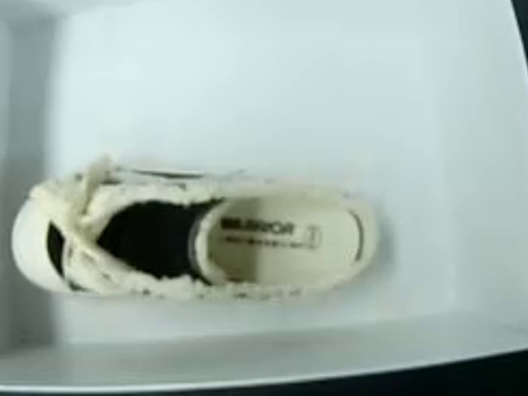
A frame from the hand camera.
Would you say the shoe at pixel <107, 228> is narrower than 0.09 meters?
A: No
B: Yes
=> B
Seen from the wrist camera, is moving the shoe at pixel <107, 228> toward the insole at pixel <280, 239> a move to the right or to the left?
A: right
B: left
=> A
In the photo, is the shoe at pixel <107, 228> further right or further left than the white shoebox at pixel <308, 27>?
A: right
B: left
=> B
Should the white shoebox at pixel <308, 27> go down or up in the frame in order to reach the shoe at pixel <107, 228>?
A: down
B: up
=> A
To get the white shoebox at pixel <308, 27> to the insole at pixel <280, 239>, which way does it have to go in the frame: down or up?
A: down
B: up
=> A
